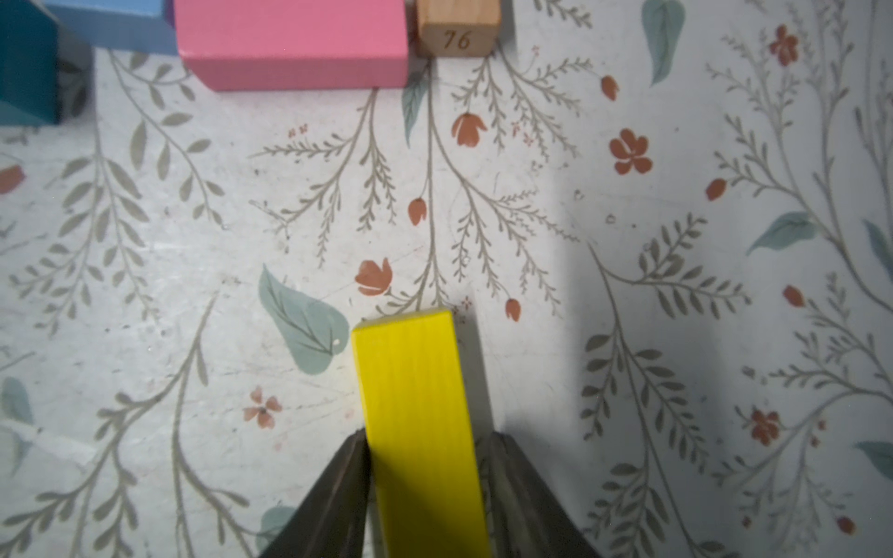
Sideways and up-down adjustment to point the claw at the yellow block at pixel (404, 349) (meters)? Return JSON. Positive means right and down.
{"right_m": -0.008, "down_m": -0.032}

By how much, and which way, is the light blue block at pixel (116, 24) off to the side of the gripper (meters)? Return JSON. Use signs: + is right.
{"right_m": -0.086}

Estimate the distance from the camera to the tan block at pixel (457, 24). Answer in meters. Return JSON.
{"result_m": 0.093}

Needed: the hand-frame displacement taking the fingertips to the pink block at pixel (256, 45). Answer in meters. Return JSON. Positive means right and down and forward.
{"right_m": -0.049, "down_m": -0.102, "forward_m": 0.038}

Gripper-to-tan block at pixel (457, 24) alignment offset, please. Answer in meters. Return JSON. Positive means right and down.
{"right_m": 0.006, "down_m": -0.108}

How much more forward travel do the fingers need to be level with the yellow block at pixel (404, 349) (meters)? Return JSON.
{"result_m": 0.005}

